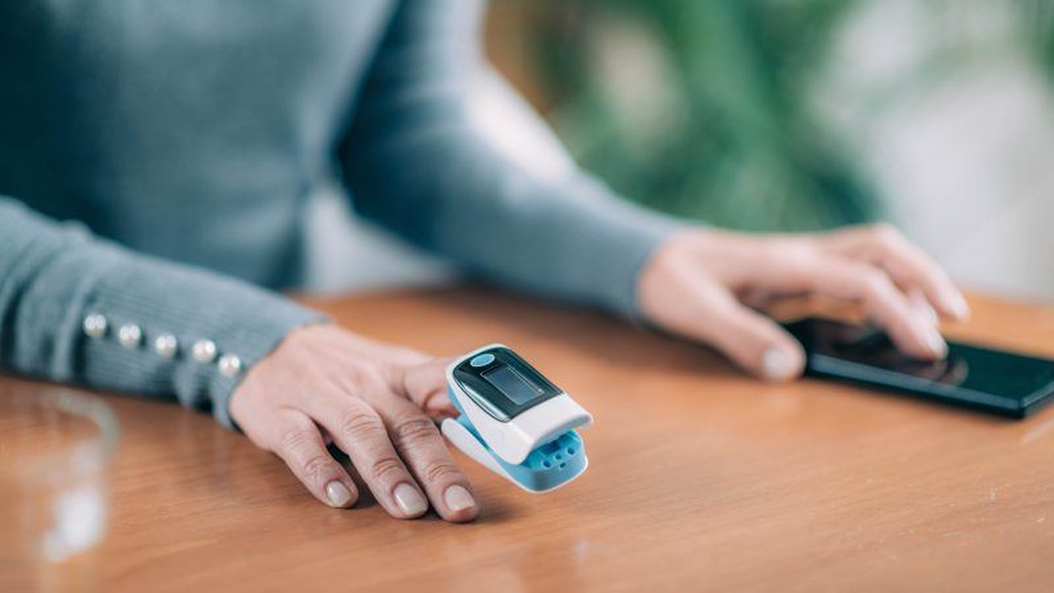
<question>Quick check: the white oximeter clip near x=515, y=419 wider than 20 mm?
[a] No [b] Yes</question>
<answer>b</answer>
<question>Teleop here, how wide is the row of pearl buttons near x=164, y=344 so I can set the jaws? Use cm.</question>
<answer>0.9 cm</answer>
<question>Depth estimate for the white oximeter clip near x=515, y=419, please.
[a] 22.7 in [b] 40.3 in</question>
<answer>a</answer>
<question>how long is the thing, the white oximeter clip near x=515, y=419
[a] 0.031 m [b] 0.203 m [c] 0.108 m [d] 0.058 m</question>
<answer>d</answer>
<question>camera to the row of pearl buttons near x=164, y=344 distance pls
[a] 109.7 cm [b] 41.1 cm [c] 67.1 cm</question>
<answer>c</answer>
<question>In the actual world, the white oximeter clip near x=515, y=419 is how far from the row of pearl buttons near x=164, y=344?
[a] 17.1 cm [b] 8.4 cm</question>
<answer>a</answer>
